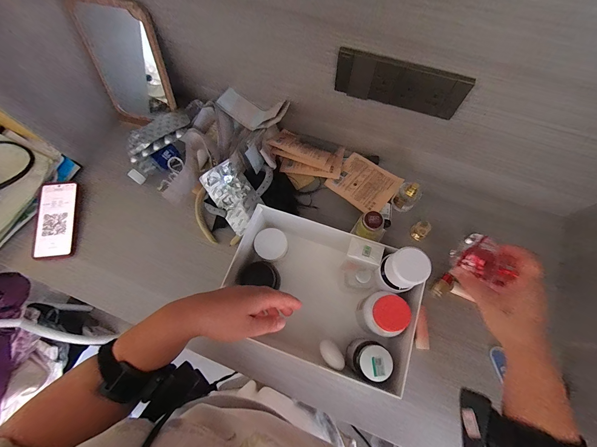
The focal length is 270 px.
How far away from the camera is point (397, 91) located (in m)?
0.43

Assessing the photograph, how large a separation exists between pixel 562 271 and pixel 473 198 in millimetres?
202

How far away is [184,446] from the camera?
24.8 cm

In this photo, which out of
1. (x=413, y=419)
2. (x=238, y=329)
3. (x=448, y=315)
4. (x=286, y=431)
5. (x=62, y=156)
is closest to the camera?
(x=286, y=431)

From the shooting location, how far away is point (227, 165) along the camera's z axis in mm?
511

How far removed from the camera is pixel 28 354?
82.0 centimetres

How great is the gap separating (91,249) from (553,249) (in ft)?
2.99

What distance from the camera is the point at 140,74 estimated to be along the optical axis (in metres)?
0.68

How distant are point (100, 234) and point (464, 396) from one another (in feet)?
2.22

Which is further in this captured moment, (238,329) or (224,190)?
(224,190)

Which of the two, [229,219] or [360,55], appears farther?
[229,219]

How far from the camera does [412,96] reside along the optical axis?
422mm

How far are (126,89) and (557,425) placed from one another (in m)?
0.94

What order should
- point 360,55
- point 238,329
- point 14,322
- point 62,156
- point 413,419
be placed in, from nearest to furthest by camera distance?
point 238,329
point 360,55
point 413,419
point 62,156
point 14,322

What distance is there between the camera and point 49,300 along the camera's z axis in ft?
3.27

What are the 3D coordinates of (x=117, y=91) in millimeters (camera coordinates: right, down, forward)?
(-418, -306, 632)

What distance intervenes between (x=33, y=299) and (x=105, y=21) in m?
0.98

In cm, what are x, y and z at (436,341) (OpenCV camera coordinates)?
(25.0, 21.5, 50.0)

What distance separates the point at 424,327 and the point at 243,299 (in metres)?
0.34

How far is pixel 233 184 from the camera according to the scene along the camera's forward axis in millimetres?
519

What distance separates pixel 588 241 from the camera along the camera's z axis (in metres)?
0.47

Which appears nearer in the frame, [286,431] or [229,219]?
[286,431]

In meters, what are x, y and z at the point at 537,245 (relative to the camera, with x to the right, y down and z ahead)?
(0.482, 0.045, 0.554)
